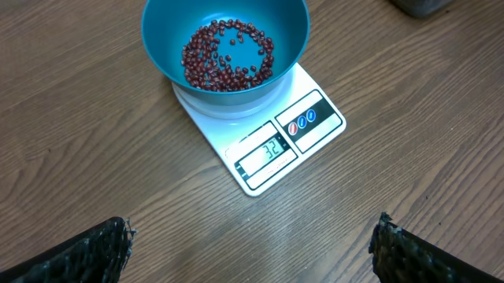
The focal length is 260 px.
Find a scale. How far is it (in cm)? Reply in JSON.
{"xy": [264, 134], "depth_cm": 30.1}
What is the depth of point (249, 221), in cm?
29.0
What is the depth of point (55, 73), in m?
0.346
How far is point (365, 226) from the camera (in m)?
0.291
